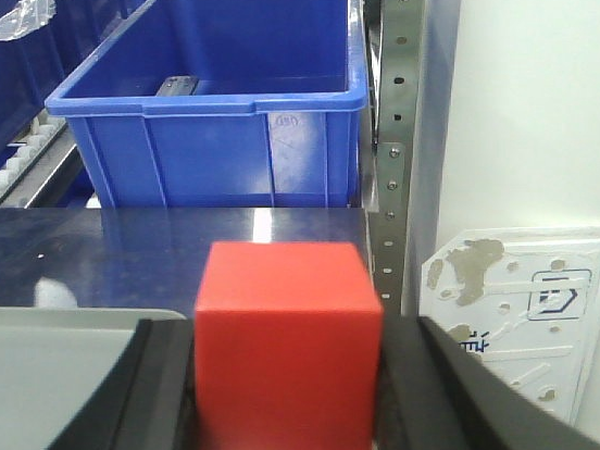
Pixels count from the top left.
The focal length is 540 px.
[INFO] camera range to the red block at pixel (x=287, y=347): 9.3 centimetres
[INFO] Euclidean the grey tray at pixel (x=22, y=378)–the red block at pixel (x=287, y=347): 37.3 centimetres
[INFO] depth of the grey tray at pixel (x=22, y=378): 39.5 centimetres
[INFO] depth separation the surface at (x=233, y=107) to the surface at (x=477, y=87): 22.5 centimetres
